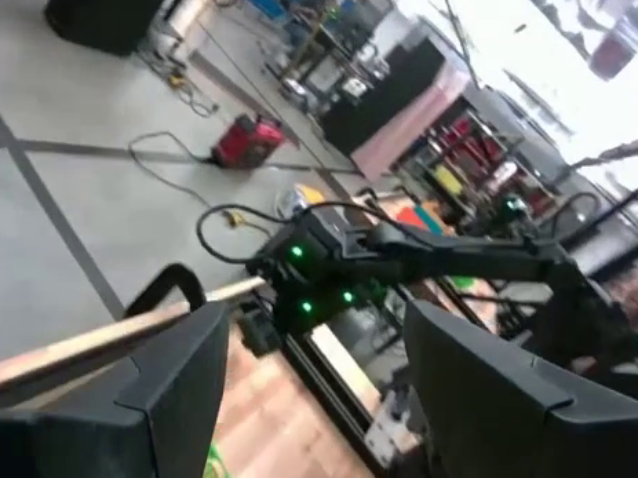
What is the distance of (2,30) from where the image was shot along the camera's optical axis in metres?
2.377

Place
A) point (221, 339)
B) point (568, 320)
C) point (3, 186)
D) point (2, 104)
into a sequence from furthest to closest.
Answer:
point (2, 104)
point (3, 186)
point (568, 320)
point (221, 339)

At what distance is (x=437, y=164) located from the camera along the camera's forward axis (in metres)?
3.339

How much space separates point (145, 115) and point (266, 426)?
9.362 ft

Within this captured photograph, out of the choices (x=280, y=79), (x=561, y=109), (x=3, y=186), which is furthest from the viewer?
(x=280, y=79)

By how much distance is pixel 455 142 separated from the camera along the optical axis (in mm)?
5067

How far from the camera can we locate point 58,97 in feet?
7.732

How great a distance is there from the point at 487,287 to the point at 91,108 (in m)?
2.409

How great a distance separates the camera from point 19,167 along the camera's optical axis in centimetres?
178.6

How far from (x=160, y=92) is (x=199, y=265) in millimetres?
1818

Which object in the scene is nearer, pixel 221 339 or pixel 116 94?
pixel 221 339

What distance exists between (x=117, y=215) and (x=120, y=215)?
0.061ft

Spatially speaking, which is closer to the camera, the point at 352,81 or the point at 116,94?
the point at 116,94

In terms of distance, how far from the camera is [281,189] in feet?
12.716

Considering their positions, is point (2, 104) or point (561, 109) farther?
point (561, 109)

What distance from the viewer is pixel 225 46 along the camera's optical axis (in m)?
5.301

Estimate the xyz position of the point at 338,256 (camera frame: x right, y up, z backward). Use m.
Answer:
(0.021, -0.021, -0.513)

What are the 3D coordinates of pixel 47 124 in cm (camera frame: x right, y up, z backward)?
(-136.2, 57.5, -212.4)

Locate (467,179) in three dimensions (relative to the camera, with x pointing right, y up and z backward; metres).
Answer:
(1.053, 0.422, -3.288)

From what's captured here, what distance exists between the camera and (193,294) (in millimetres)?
609

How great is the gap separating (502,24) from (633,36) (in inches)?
45.47

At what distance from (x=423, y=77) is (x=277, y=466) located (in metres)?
5.246

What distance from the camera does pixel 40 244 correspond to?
1600 mm
